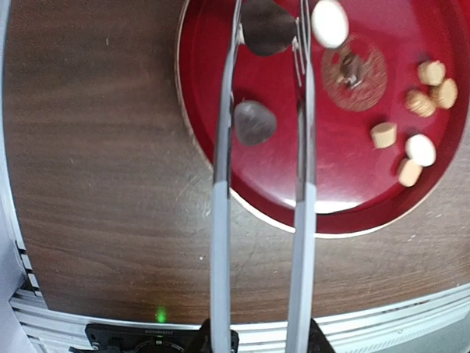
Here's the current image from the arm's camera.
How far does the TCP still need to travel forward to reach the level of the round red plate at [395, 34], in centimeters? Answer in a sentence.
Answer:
Looking down the gripper's axis, the fingertips are behind the round red plate at [395, 34] by 17.9 cm.
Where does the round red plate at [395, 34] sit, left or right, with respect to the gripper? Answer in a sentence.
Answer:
Horizontally, the round red plate at [395, 34] is offset from the gripper to the right.
